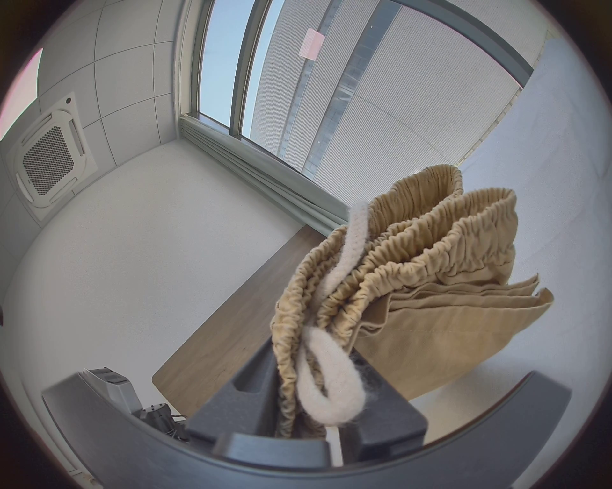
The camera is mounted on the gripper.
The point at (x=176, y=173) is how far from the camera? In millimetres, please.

About 1277 millimetres

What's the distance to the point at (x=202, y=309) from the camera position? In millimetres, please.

About 799 millimetres

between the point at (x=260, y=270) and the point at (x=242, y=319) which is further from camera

The point at (x=260, y=270)

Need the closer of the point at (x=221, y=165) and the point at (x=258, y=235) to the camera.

The point at (x=258, y=235)

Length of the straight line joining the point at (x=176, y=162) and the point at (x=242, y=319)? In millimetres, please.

About 1728 millimetres

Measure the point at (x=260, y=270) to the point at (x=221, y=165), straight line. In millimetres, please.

About 1219 millimetres

